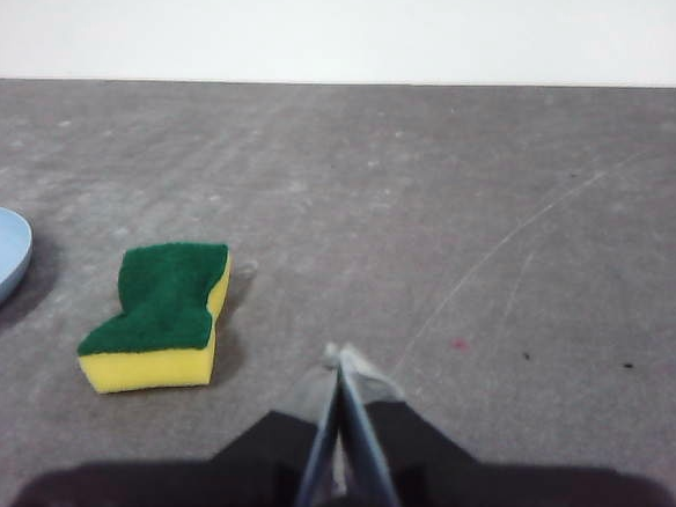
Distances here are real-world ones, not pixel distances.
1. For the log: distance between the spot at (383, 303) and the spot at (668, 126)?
0.437 meters
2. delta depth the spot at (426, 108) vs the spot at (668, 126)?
0.092 meters
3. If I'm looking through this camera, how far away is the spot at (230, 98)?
0.735 meters
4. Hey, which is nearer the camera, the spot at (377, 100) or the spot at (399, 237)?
the spot at (399, 237)
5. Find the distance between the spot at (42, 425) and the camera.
0.270 meters
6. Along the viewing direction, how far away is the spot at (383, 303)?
0.340 meters
